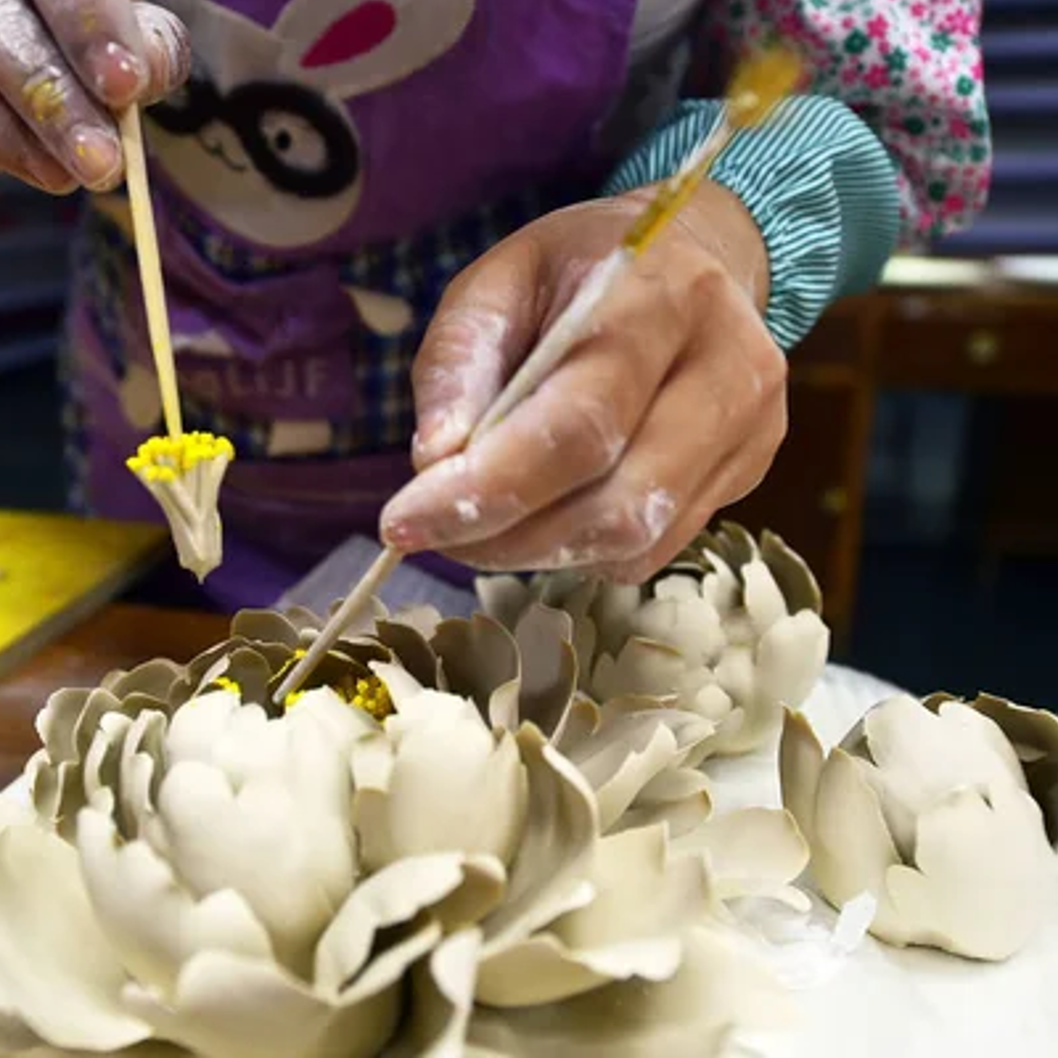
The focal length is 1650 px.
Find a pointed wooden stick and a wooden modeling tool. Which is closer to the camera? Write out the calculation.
Pointed wooden stick: pixel (149, 265), depth ≈ 43.8 cm
Wooden modeling tool: pixel (580, 308), depth ≈ 37.3 cm
Comparison: 37.3 < 43.8
Closer: wooden modeling tool
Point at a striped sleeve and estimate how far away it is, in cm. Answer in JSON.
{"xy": [794, 199], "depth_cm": 50.1}
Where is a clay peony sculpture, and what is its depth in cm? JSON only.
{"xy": [694, 633], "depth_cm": 43.3}
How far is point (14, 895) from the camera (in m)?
0.348
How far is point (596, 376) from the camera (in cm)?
39.0
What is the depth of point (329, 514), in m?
0.654
